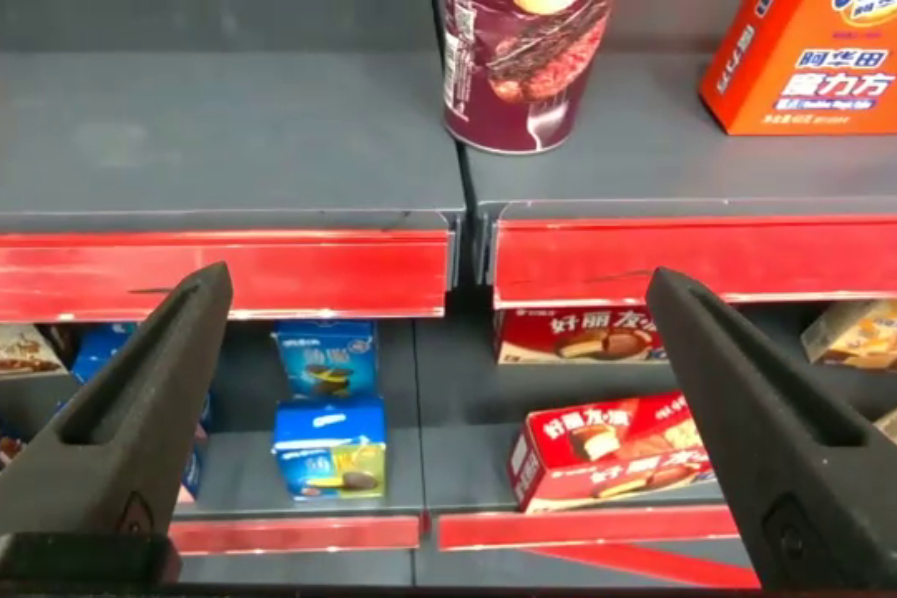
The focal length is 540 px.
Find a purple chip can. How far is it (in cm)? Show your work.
Position in the image: (522, 67)
Endpoints: (444, 77), (587, 77)
Apparent size = 587 - 444 = 143 px
Real size ~ 6.3 cm
Depth = focal length * real size / apparent size = 540 * 6.3 / 143 = 23.8 cm
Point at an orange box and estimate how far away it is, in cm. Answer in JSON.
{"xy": [829, 67], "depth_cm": 24.1}
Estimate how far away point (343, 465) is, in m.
0.503
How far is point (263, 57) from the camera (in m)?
0.314
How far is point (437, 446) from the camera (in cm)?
60.1
